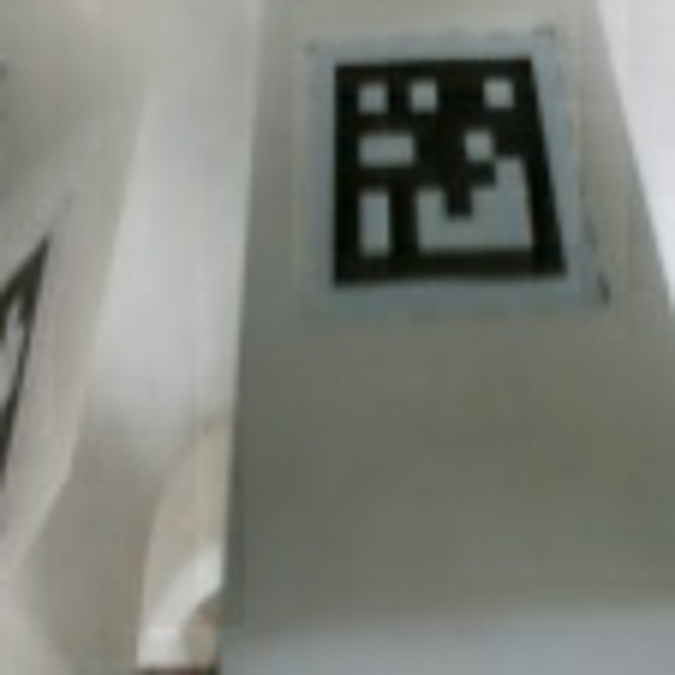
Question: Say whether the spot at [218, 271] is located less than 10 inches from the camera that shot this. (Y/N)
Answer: Y.

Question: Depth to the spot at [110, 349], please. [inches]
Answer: About 6.2 inches.

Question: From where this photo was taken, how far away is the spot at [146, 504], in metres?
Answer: About 0.163 metres.

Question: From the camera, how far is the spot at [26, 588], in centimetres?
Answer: About 16.0 centimetres.

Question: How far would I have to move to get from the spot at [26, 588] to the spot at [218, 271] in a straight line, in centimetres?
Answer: About 4.3 centimetres.

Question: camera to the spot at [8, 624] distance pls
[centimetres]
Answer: About 15.8 centimetres.

